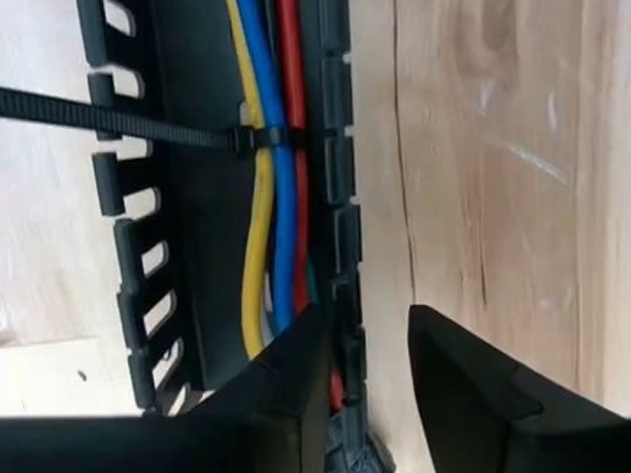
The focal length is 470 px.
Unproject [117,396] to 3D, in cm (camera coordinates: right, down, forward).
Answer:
(-6.5, 5.2, 15.2)

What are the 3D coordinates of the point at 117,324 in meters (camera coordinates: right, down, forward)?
(-0.062, 0.027, 0.146)

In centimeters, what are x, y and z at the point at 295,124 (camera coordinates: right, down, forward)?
(-0.5, -2.8, 11.7)

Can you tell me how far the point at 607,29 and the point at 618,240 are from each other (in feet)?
0.198

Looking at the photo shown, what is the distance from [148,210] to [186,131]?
0.028 m

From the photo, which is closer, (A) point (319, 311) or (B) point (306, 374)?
(B) point (306, 374)

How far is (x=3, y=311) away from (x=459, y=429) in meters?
0.141

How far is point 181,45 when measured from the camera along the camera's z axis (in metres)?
0.122

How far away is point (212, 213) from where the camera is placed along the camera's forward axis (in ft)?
0.428

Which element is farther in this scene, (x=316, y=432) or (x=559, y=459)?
(x=316, y=432)

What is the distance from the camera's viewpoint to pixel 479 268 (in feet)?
0.459

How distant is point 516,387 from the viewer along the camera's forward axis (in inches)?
2.57

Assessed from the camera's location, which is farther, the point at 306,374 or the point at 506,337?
the point at 506,337

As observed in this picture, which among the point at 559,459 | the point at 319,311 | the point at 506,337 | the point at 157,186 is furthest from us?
the point at 506,337

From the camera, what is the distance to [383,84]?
12.9cm

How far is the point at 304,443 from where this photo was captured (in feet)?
0.207

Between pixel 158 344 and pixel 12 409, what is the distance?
73 mm

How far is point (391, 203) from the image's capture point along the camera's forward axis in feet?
0.447

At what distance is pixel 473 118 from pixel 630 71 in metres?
0.045

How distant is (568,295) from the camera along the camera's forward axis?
141 mm

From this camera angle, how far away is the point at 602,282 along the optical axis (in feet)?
0.459

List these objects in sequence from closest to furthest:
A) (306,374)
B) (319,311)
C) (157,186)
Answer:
(306,374) < (319,311) < (157,186)

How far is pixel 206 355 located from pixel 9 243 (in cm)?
6.8
